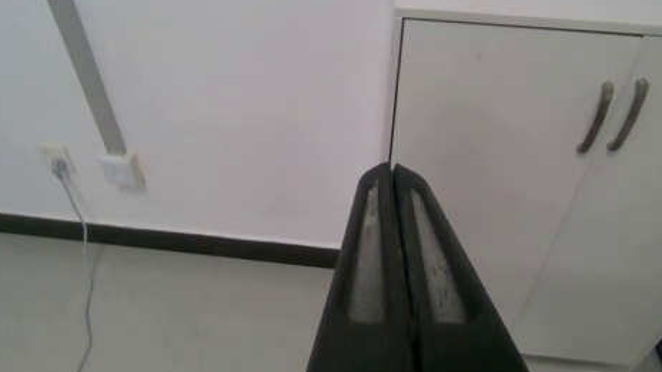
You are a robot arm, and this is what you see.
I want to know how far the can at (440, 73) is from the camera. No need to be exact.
I can't answer that: there isn't a can in the photo.
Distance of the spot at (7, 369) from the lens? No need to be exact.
About 37 in
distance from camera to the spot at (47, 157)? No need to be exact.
About 40 in
